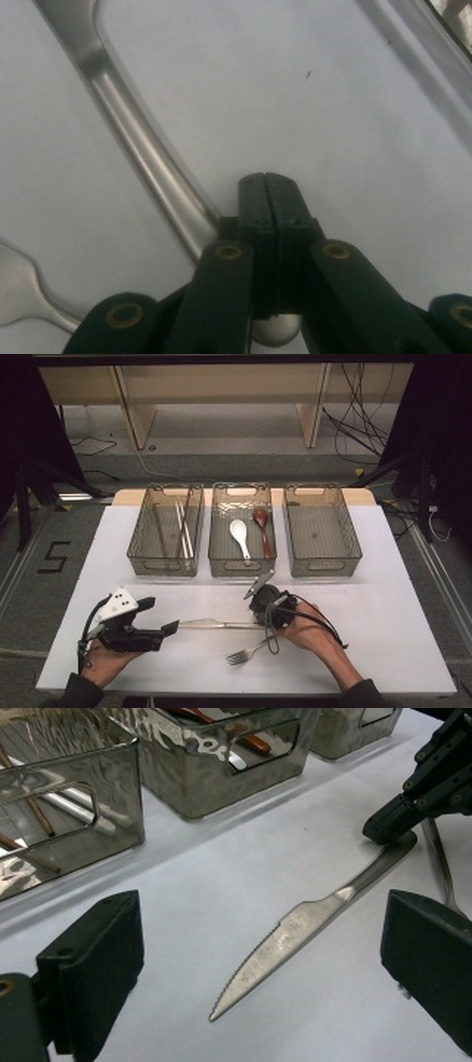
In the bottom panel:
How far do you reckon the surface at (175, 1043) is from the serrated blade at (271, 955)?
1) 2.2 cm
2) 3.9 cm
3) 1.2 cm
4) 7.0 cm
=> 4) 7.0 cm
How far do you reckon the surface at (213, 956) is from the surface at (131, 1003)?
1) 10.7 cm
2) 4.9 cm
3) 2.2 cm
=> 2) 4.9 cm
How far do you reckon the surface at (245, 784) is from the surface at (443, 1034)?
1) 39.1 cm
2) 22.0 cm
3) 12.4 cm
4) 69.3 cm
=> 2) 22.0 cm
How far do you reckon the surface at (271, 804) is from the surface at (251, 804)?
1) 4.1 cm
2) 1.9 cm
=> 2) 1.9 cm
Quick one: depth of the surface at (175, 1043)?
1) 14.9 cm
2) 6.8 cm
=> 1) 14.9 cm
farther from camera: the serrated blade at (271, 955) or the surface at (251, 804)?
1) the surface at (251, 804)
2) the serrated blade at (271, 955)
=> 1) the surface at (251, 804)
